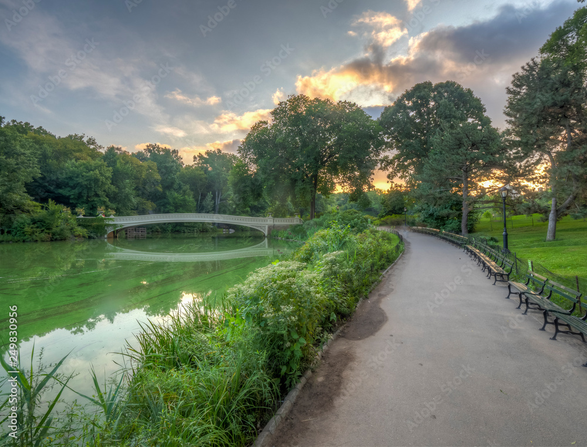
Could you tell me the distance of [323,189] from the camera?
30078mm

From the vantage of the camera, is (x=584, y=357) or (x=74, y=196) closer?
(x=584, y=357)

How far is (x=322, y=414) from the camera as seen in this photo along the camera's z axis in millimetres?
3092

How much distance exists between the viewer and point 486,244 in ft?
42.7

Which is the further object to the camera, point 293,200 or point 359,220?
point 293,200

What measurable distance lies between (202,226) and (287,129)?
66.2 feet

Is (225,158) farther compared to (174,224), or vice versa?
(225,158)

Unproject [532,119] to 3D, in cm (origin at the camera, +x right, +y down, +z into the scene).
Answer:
(1279, -555, 1570)

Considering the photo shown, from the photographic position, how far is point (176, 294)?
927 centimetres

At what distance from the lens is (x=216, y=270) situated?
1373 cm

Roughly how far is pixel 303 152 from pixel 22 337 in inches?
902

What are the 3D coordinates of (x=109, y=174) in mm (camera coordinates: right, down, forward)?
(-20795, -5539, 33094)

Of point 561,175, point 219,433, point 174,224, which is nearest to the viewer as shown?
point 219,433

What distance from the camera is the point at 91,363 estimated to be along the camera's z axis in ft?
16.0

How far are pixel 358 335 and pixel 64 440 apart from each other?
4032 mm

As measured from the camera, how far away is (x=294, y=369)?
3486mm

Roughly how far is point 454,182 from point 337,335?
2273 centimetres

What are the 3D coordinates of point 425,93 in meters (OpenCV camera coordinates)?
(13.11, -12.88, 29.00)

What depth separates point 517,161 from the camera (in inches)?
762

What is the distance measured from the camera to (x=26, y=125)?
39656 millimetres

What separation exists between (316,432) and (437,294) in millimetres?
5825

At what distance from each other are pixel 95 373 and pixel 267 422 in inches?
126

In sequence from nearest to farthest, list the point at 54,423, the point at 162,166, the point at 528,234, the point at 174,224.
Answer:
the point at 54,423 < the point at 528,234 < the point at 174,224 < the point at 162,166
